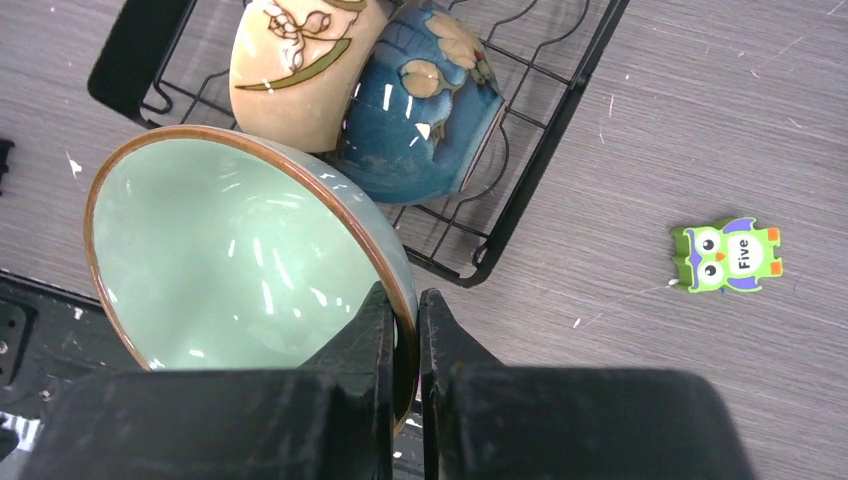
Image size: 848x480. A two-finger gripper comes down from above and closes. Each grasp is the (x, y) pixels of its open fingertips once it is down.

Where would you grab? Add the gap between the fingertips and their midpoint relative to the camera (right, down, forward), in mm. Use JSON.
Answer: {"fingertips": [[716, 206], [724, 302]], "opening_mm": 74, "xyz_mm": [230, 7, 327]}

